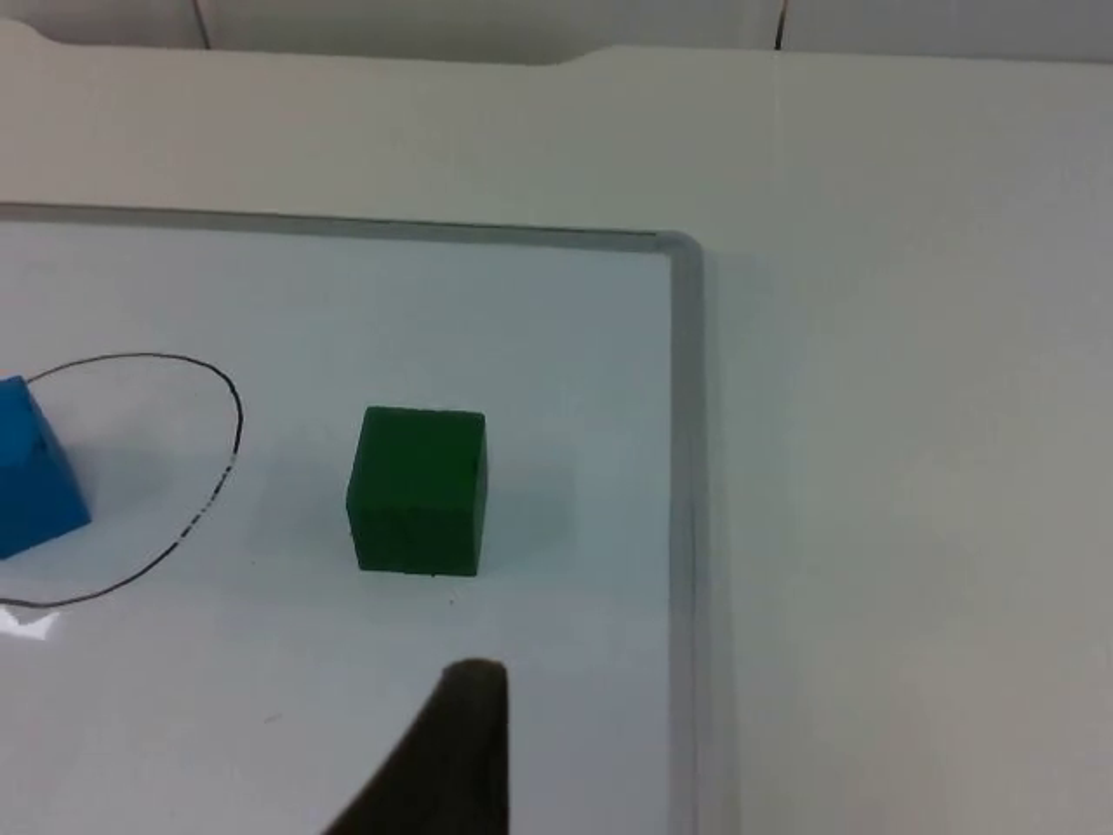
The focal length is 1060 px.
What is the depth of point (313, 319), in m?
0.535
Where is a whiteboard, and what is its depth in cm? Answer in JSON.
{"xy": [233, 691], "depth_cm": 40.2}
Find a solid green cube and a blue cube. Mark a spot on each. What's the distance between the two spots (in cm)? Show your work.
Solid green cube: pixel (419, 474), depth: about 40.3 cm
Blue cube: pixel (44, 508), depth: about 43.2 cm
Gap in the image plane: about 15.5 cm
Depth gap = 43.2 - 40.3 = 2.9 cm
Total distance = sqrt(gap in the image plane^2 + depth gap^2) = sqrt(15.5^2 + 2.9^2) = 15.8 cm
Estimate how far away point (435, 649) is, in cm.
41.3
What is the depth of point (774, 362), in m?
0.518
